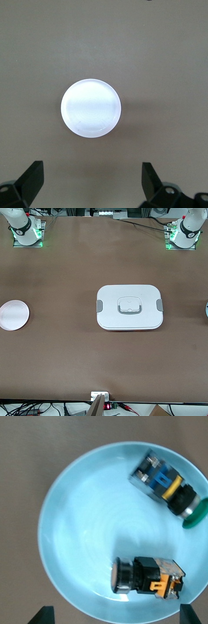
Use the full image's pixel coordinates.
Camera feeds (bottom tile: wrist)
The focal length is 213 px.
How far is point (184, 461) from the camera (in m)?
0.20
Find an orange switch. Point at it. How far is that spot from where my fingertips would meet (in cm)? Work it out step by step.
Where the fingertips would meet: at (118, 609), depth: about 16.4 cm
Orange switch: at (143, 575), depth: about 19.7 cm
Forward = object depth - fingertip depth = 19.7 - 16.4 = 3.3 cm
Right of the fingertips: about 2.2 cm
Down from the fingertips: about -2.0 cm
Straight-line distance = sqrt(forward^2 + right^2 + down^2) = sqrt(3.3^2 + 2.2^2 + (-2.0)^2) = 4.4 cm
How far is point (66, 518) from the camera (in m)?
0.22
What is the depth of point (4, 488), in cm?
21.5
